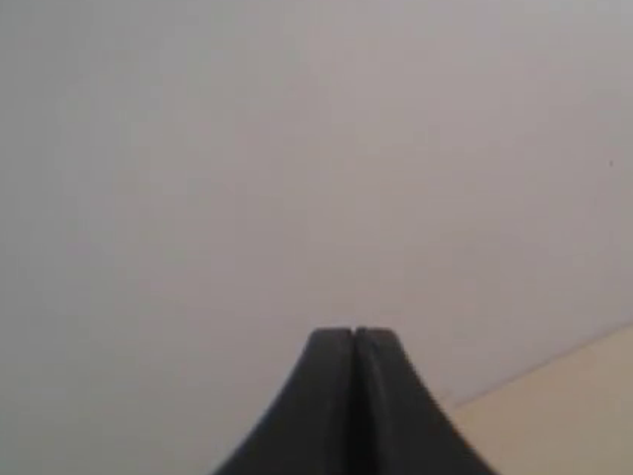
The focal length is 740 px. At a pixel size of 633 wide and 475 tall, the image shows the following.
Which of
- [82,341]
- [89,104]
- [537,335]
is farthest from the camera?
[537,335]

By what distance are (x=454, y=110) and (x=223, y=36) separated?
8.26 inches

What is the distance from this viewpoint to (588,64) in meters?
0.66

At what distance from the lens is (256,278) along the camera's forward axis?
664mm

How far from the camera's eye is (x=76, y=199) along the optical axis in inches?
24.41

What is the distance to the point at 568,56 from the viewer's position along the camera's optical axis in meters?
0.65

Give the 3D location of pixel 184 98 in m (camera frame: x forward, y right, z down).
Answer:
(0.608, -0.108, -0.114)

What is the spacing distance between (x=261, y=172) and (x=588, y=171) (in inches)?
12.02

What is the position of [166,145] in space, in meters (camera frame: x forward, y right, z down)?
(0.618, -0.124, -0.076)

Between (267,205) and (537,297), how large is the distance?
27.5 cm

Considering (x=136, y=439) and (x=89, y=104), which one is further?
(x=136, y=439)

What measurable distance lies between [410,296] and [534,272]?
0.12 meters

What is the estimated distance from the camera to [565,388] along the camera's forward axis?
27.86 inches

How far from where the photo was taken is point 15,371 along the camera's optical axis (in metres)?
0.65

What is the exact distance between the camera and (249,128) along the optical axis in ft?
2.05

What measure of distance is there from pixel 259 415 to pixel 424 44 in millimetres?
365

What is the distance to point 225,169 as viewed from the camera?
630 mm

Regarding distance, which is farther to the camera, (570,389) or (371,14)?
(570,389)

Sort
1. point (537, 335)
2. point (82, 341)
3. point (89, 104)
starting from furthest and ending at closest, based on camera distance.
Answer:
point (537, 335) → point (82, 341) → point (89, 104)

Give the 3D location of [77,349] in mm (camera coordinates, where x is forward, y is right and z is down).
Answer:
(658, -204, 94)

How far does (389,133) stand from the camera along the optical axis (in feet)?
2.11

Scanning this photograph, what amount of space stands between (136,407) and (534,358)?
0.37 m
